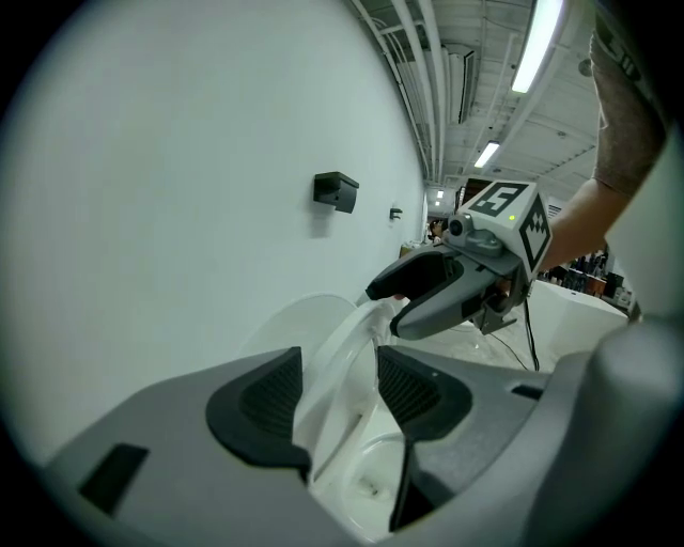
The surface at (228, 244) vs the surface at (304, 282), which is nearer the lens?
The surface at (228, 244) is nearer the lens.
Which one is closer to the lens, the surface at (357, 165) or the surface at (323, 187), in this image?
The surface at (323, 187) is nearer the lens.
Could you estimate how far the surface at (299, 128) is from the camera (m)?
The camera is 0.429m from the surface at (299, 128).
how far away is the surface at (218, 231) from the camera in this shot
Report lengths in m.
The surface at (218, 231) sits about 0.321m away.
Report the depth value at the surface at (305, 127). Report lengths in m.
About 0.445m from the camera.
Not the pixel distance, the real one: how far is the surface at (299, 128) from the surface at (304, 282) (m)?
Roughly 0.563m in a straight line.
